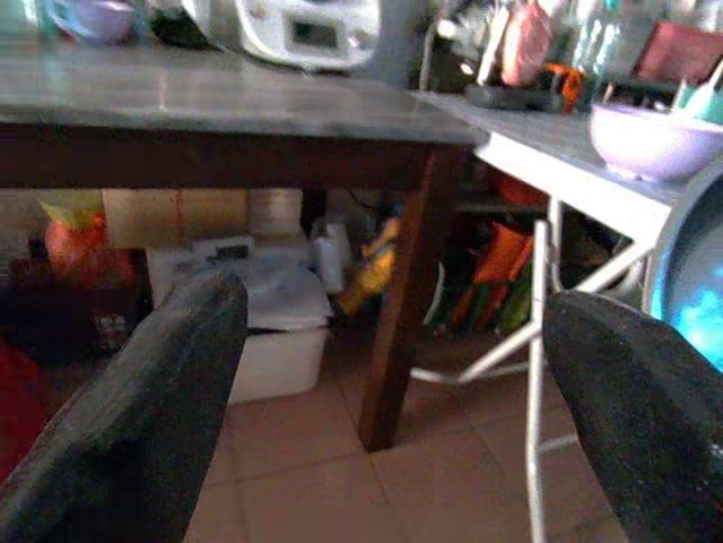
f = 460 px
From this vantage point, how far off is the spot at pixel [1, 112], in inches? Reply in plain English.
It's about 16.4 in away.
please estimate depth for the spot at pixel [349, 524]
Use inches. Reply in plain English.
33.4 in or so.
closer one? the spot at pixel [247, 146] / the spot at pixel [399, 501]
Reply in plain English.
The spot at pixel [247, 146] is closer.
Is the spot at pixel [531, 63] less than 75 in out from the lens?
yes
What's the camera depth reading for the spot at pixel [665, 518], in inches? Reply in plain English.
2.6 in.
